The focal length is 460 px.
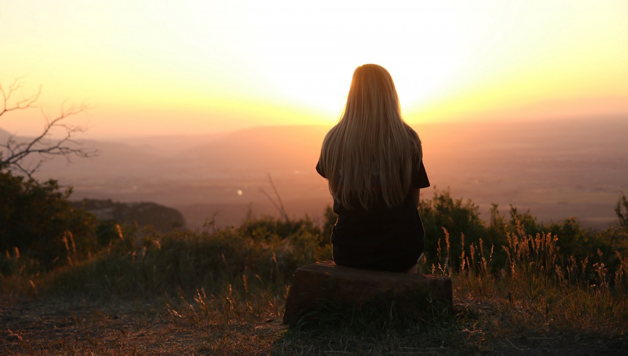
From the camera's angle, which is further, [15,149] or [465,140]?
[465,140]

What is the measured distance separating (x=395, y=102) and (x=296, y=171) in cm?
5354

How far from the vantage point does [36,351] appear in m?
3.97

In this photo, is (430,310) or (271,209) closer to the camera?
(430,310)

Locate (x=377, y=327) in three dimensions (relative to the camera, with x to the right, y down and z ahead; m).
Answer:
(0.47, 1.11, 3.44)

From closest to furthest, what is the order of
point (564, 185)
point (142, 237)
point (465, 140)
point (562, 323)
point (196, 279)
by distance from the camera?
point (562, 323) < point (196, 279) < point (142, 237) < point (564, 185) < point (465, 140)

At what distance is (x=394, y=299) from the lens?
11.3 feet

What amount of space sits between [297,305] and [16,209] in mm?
7429

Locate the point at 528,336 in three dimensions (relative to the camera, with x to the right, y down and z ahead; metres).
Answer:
(1.45, 1.07, 3.13)

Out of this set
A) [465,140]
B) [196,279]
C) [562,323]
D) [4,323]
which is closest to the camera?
[562,323]

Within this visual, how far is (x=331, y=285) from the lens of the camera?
11.8ft

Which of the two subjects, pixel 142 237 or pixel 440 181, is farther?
pixel 440 181

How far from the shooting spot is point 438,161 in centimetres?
3647

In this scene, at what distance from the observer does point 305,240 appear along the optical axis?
805cm

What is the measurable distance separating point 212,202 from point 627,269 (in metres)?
48.6

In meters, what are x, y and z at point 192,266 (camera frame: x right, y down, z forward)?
(-1.79, 1.31, 6.82)

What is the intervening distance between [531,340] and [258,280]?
14.2 ft

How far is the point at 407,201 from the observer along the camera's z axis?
3707 mm

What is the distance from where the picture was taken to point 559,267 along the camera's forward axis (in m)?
4.04

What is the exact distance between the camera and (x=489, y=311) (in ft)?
12.0

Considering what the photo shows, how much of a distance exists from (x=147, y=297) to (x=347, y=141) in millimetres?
4139

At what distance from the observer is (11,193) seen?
884 centimetres

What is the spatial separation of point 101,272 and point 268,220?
461cm
